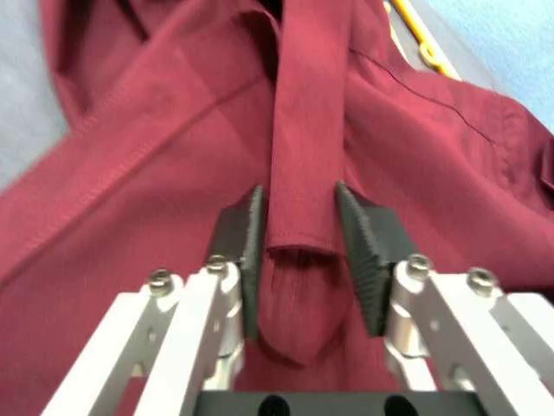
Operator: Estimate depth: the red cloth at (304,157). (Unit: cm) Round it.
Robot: 13
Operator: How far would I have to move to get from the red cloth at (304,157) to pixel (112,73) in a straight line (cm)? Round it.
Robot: 10
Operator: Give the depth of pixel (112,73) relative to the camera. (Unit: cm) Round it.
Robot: 14
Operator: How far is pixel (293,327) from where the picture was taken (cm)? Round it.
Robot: 12
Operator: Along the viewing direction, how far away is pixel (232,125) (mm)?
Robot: 142
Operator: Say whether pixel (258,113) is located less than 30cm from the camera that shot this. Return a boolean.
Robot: True
